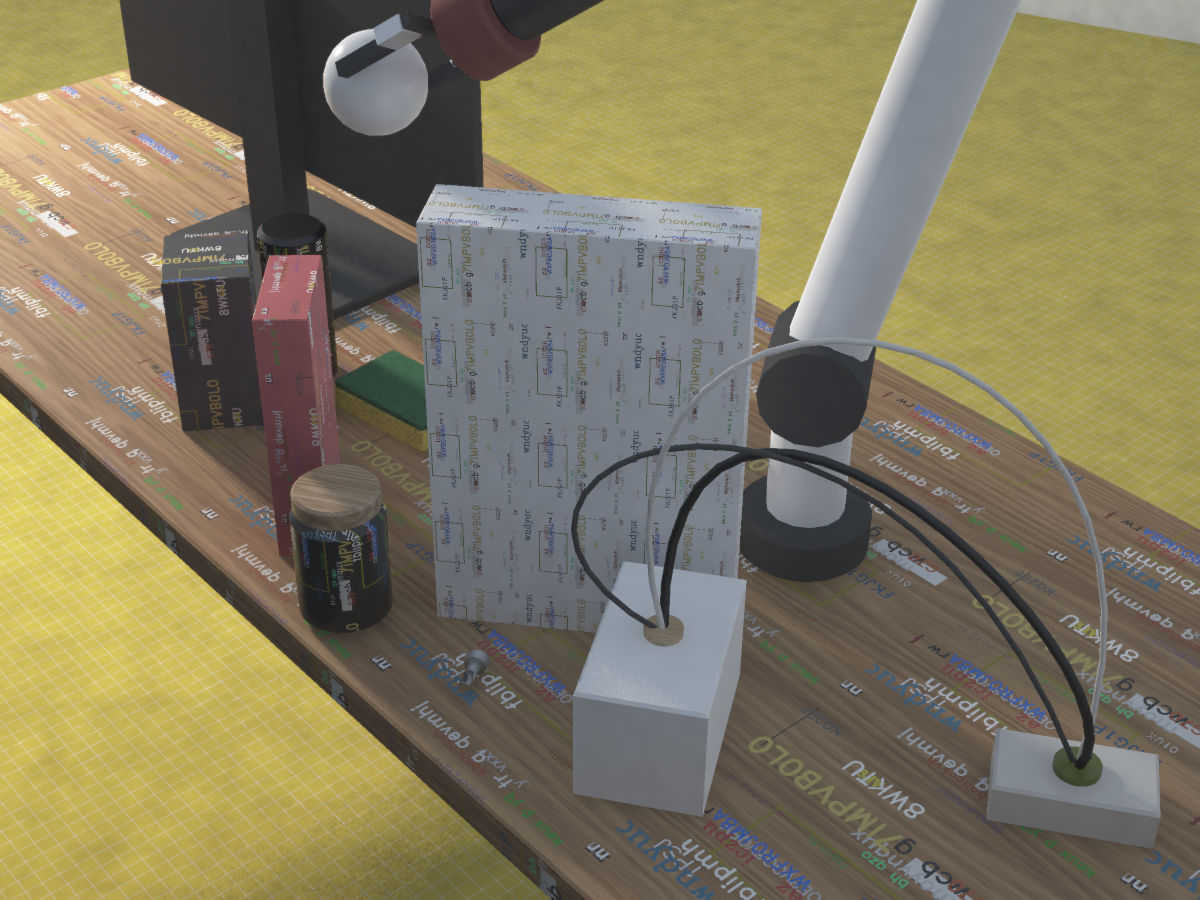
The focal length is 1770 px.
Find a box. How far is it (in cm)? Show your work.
Pixel: (212, 328)
Endpoints: (203, 233), (220, 427)
Apparent size = sqrt((220 - 203)^2 + (427 - 233)^2) = 195 px
Real size: about 15.0 cm
Depth = focal length * real size / apparent size = 1770 * 15.0 / 195 = 136.2 cm
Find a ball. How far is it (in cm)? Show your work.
Pixel: (376, 88)
Endpoints: (325, 66), (424, 102)
Apparent size = sqrt((424 - 325)^2 + (102 - 66)^2) = 105 px
Real size: about 6.6 cm
Depth = focal length * real size / apparent size = 1770 * 6.6 / 105 = 111.3 cm
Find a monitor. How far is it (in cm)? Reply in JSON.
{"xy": [295, 127], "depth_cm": 150.7}
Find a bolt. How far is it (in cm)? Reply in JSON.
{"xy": [473, 668], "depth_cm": 113.1}
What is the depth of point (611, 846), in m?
1.021
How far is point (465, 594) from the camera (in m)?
1.176
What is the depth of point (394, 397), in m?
1.369
